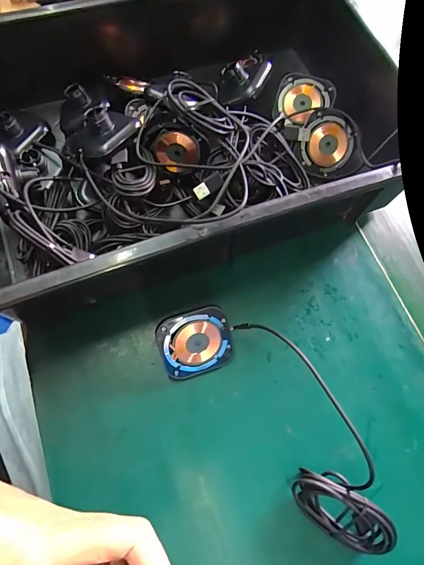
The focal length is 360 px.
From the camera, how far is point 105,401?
30.0cm

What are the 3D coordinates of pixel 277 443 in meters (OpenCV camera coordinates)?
(0.054, 0.133, 0.293)

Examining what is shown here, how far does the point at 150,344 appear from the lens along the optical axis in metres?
0.32

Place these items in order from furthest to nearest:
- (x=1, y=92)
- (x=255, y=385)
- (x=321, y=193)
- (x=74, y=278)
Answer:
(x=1, y=92) > (x=255, y=385) > (x=321, y=193) > (x=74, y=278)

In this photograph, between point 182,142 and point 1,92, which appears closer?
point 182,142

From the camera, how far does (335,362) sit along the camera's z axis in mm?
318

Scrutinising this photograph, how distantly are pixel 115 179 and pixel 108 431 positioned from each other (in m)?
0.21

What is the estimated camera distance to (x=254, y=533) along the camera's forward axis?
0.882 ft

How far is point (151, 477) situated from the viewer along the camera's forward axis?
0.933 ft

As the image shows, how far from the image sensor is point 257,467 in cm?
28.8

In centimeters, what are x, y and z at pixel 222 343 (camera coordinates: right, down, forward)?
(0.9, 5.1, 30.1)

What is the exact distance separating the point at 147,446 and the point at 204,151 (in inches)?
10.26

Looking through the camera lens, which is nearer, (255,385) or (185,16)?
(255,385)

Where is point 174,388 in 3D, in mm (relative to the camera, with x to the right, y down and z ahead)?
(-32, 92, 307)

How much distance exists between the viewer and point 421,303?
350 mm

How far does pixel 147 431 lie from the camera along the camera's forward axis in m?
0.30

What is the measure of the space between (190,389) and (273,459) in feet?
0.29

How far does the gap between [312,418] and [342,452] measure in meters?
0.03

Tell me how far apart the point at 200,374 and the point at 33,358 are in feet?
0.47

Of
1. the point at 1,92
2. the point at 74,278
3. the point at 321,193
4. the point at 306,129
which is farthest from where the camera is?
the point at 1,92

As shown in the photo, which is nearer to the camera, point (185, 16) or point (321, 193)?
point (321, 193)

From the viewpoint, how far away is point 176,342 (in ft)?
0.94

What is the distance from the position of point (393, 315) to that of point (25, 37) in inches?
17.04
